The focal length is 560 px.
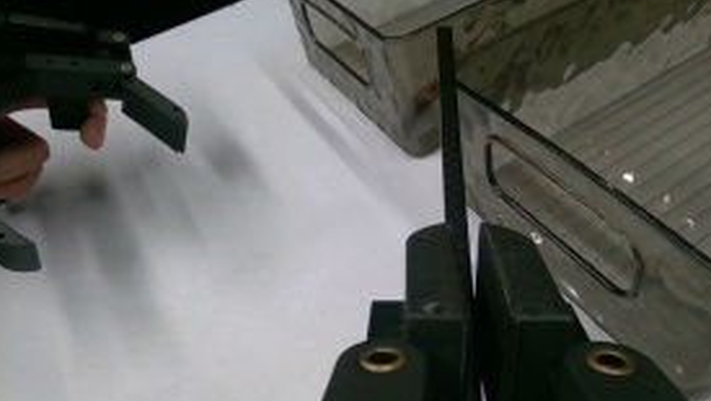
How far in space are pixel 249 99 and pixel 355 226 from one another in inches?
6.25

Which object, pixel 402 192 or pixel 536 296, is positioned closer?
pixel 536 296

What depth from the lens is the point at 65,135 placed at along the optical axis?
16.82 inches

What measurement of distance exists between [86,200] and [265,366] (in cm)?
18.8

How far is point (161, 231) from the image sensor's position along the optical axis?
0.330 m

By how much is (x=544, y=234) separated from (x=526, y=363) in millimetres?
164

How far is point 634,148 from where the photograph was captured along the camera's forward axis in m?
0.289

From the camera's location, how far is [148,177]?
1.215ft

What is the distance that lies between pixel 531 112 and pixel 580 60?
1.45 inches

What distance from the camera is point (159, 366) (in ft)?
0.867

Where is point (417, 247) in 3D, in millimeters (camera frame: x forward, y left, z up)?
(93, -10, -8)

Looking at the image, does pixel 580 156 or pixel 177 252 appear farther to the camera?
pixel 177 252

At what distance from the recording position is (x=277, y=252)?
298mm

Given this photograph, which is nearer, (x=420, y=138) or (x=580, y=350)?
(x=580, y=350)

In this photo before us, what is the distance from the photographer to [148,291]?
0.983 ft

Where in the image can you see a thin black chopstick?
(453, 161)

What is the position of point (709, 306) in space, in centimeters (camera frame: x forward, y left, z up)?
(15.8, -10.7, -3.2)

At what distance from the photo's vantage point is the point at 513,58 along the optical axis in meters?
0.264
